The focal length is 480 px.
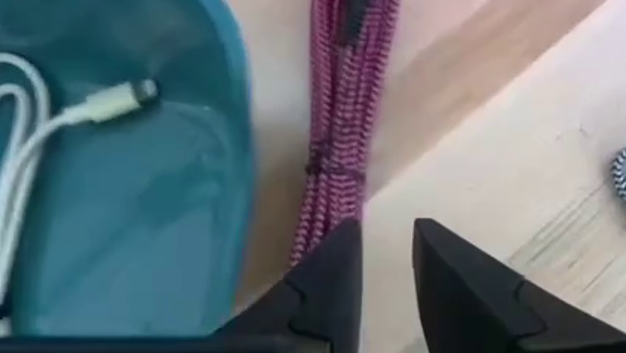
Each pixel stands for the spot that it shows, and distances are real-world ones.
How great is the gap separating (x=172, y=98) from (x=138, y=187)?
0.033 m

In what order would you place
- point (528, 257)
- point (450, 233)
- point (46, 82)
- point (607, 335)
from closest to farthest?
point (607, 335)
point (450, 233)
point (528, 257)
point (46, 82)

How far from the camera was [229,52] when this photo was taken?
0.305ft

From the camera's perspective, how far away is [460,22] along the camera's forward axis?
0.164 meters

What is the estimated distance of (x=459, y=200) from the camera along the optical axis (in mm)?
158

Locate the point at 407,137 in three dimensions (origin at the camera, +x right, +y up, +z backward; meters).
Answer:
(0.032, 0.013, -0.162)

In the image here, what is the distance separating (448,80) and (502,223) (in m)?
0.052

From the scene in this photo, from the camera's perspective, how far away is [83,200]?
0.170m

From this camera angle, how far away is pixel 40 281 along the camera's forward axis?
0.553ft

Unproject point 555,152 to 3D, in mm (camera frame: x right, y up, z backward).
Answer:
(82, 8, -157)

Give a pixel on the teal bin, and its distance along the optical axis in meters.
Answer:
(92,186), 0.171 meters

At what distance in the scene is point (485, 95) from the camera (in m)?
0.161

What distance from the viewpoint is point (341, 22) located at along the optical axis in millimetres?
156

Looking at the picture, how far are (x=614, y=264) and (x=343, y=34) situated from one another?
11.7 cm

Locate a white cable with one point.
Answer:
[2,171]

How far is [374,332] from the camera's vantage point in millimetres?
157

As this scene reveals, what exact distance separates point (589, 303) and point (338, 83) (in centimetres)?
10.8

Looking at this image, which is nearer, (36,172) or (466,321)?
(466,321)

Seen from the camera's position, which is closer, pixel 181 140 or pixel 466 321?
pixel 466 321

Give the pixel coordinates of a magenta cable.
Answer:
(343, 82)
